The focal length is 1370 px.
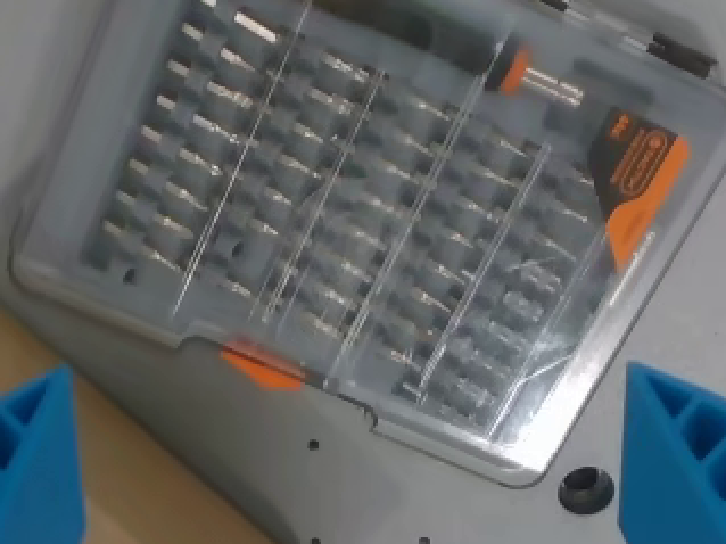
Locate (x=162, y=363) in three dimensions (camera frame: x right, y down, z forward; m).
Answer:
(-0.062, 0.028, 0.423)

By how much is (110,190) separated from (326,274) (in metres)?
0.065

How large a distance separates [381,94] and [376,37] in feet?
0.050

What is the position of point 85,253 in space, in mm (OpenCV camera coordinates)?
(-79, -5, 394)

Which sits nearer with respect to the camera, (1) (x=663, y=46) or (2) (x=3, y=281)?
(1) (x=663, y=46)

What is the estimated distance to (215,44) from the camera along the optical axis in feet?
1.232

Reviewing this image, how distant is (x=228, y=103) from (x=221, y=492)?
13.3 centimetres

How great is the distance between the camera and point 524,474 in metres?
0.413

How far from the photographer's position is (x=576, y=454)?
1.442ft

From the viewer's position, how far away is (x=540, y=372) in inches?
15.92

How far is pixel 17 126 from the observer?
1.310 ft

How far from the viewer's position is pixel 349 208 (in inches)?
15.36

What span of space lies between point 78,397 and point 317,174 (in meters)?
0.099

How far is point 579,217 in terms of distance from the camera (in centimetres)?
38.9

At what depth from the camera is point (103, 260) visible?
1.294 ft

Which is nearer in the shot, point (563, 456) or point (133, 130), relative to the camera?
point (133, 130)

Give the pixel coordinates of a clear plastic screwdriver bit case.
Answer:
[372,162]

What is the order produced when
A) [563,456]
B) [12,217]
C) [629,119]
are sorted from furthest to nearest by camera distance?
1. [563,456]
2. [12,217]
3. [629,119]
